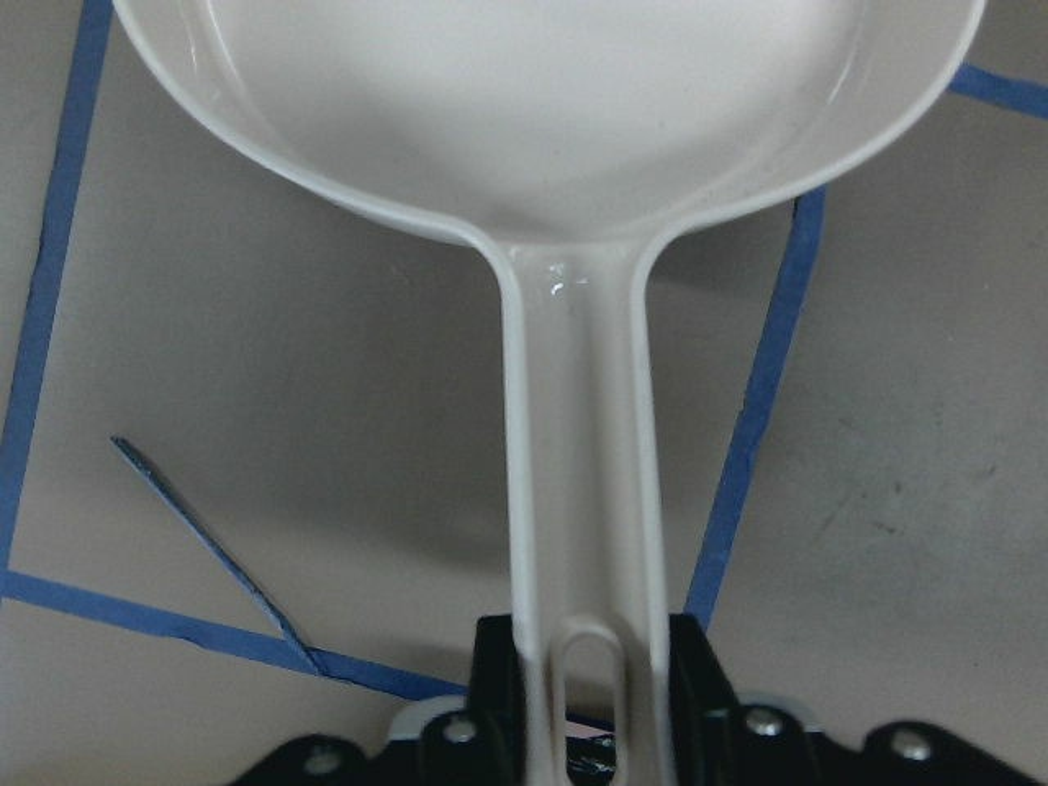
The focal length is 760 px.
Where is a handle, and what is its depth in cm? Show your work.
Position in the image: (580, 421)
Edges: (511, 519), (658, 514)
Apparent size = sqrt((658 - 511)^2 + (519 - 514)^2) = 147 px
True size ≈ 2.8 cm
Depth = focal length * true size / apparent size = 760 * 2.8 / 147 = 14.5 cm
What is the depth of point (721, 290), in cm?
24.9
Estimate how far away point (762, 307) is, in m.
0.249
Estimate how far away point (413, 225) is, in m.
0.166
